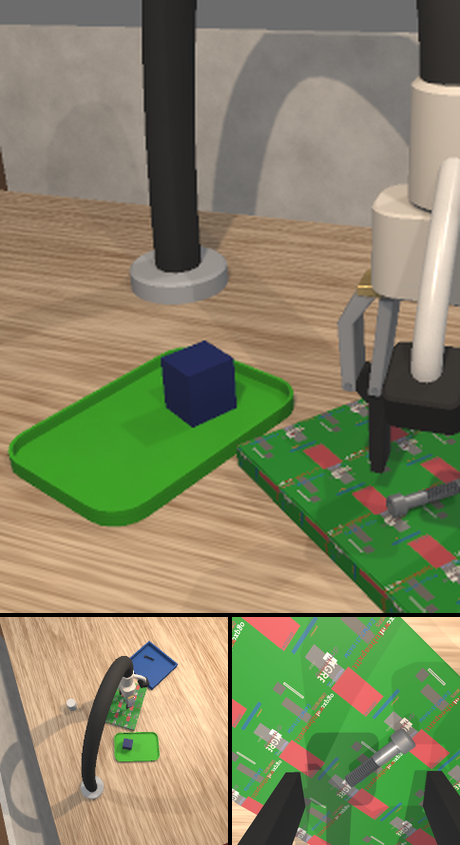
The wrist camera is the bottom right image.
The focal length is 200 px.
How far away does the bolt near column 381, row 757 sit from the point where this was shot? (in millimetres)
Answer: 108 mm.
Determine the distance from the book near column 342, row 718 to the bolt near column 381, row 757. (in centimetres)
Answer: 3.0 cm.
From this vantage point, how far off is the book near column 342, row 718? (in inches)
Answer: 4.4 in.
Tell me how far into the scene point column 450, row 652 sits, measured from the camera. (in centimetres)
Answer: 10.9 cm.
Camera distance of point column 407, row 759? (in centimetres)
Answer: 11.8 cm.
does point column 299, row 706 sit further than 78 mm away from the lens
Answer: Yes.
